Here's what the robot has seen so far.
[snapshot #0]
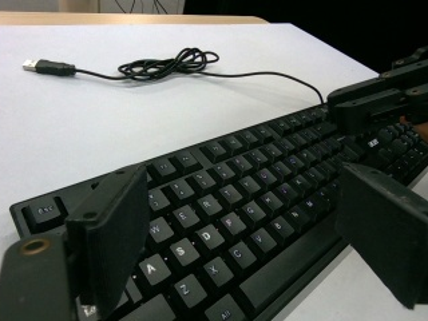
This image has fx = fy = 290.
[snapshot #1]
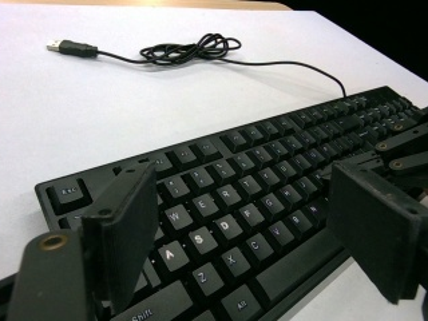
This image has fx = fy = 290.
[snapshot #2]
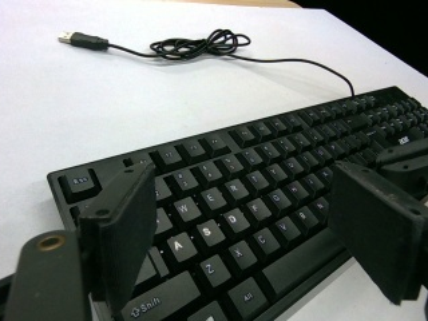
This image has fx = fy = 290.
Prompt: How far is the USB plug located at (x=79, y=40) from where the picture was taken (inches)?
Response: 11.3 in

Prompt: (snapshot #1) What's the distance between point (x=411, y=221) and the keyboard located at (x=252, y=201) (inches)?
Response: 5.2 in

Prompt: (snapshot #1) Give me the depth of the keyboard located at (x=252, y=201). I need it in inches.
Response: 7.7 in

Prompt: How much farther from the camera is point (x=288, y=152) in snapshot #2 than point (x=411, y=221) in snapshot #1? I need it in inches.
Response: 6.4 in

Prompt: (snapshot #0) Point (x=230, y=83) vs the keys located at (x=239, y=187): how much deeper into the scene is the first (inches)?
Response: 6.2 in

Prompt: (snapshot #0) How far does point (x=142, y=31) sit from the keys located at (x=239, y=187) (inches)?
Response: 12.6 in

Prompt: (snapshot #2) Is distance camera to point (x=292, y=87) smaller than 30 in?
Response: yes

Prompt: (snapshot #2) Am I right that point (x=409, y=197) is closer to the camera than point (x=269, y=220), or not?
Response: yes

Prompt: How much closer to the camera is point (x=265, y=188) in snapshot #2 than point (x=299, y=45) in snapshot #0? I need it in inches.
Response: 13.7 in

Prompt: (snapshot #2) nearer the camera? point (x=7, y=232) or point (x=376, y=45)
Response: point (x=7, y=232)

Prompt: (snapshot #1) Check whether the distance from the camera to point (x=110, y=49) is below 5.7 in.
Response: no

